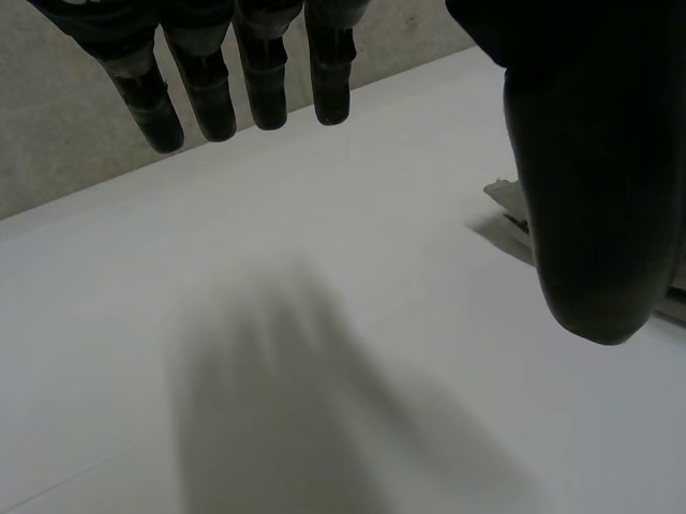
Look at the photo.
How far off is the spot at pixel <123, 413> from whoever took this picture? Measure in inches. 8.4 inches
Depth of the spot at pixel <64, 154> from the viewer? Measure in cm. 59.1 centimetres
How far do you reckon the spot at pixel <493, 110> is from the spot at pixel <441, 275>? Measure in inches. 12.1 inches
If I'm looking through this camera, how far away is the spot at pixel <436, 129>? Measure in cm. 45.5 centimetres
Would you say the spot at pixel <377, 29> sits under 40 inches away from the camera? yes
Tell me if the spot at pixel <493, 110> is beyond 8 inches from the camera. yes
